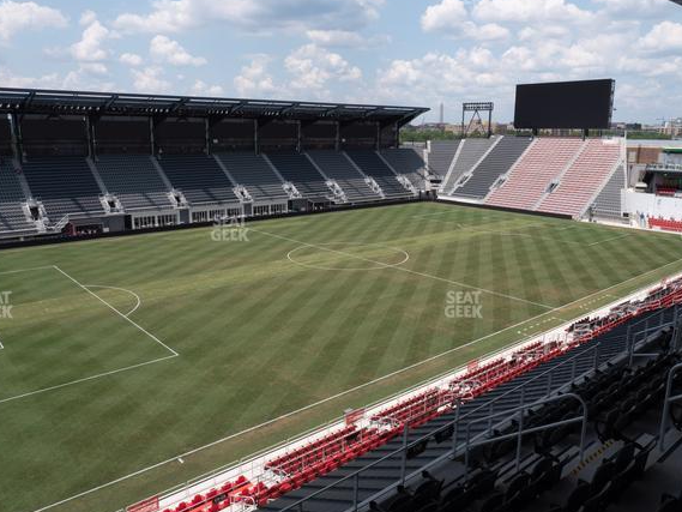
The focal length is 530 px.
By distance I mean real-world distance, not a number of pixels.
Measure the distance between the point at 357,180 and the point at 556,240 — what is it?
3093cm

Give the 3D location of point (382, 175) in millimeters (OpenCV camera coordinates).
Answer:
(5935, -11341, 74242)

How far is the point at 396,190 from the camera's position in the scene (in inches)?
2851

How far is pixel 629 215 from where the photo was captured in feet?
189

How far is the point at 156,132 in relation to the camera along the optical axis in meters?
59.3

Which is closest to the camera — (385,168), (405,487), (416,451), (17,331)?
(405,487)

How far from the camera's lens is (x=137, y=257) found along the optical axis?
38.8m

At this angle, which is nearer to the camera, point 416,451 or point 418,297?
point 416,451

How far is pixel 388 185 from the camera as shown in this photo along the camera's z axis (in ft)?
238

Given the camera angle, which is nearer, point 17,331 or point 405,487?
point 405,487

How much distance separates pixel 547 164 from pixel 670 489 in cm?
6825

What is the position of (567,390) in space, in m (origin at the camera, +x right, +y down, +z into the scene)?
(5.61, 3.32, 13.02)

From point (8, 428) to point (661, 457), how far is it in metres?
17.4

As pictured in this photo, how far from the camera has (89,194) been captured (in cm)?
5075

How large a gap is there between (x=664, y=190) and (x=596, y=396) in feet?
202

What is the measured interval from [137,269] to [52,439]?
20711mm

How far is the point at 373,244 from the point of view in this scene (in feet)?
142

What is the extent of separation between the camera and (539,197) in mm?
65249

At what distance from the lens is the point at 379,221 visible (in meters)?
55.0

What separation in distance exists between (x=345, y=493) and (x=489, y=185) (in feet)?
218

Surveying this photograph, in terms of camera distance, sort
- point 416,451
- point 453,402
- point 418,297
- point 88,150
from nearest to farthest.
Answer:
point 416,451 → point 453,402 → point 418,297 → point 88,150

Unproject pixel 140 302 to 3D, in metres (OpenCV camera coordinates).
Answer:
(-10.65, 2.48, 28.30)

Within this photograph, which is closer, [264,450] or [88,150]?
[264,450]
